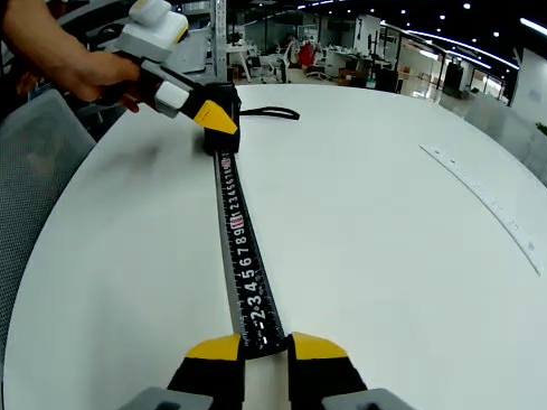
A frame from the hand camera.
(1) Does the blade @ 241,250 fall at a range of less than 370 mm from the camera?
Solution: Yes
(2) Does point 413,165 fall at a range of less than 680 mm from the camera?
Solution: Yes
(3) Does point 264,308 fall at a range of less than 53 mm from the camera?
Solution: No
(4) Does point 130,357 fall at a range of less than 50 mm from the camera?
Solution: No
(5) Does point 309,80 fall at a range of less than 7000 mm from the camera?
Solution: Yes
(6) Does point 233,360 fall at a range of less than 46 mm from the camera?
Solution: No
